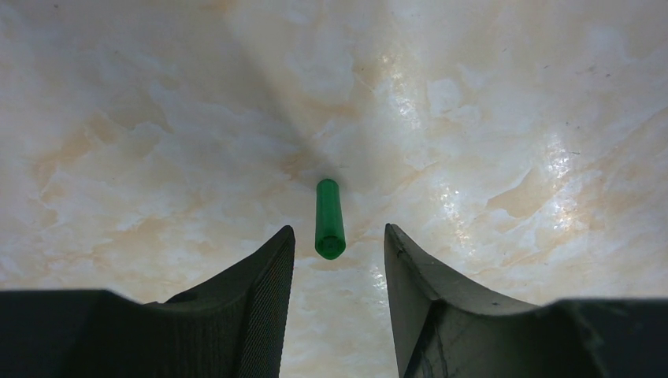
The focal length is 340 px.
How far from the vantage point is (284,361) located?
0.27 metres

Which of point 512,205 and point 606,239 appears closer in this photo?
point 512,205

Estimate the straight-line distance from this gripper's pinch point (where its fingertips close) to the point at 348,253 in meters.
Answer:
0.05

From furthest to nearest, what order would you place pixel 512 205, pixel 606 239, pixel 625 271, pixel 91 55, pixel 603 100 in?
pixel 625 271
pixel 606 239
pixel 512 205
pixel 603 100
pixel 91 55

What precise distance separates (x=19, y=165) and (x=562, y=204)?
0.883ft

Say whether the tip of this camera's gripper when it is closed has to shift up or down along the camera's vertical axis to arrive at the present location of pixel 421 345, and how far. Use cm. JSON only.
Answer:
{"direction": "down", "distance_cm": 1.8}

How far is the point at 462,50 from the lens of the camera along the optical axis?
0.434 feet

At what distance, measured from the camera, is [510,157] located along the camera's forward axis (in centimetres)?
16.5

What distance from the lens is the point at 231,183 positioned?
164mm

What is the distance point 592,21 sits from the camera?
0.13 meters

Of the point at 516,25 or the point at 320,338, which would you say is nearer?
the point at 516,25

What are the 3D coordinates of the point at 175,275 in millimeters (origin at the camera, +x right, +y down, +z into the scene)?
(-98, 51, 202)

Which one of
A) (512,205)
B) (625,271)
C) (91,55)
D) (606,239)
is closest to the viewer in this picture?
(91,55)

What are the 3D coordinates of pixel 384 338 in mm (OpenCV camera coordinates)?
(34, 115, 261)

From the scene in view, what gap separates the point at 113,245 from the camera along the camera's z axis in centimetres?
18.5

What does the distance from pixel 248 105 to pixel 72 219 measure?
4.52 inches

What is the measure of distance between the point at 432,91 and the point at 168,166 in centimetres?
12.3

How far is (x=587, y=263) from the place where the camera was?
0.22 m

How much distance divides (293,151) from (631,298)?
0.27 m

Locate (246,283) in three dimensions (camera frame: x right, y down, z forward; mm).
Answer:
(-23, 23, 84)

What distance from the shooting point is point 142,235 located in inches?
7.13

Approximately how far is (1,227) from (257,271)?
17.1cm

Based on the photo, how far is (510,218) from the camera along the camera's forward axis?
19.0cm

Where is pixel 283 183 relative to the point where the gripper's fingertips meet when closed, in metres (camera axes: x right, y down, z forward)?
(-0.027, -0.022, 0.017)

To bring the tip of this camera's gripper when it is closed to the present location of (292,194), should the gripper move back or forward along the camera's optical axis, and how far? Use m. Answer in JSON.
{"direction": "forward", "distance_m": 0.021}

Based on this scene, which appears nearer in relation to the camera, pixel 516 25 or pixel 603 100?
pixel 516 25

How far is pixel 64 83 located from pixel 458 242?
0.20m
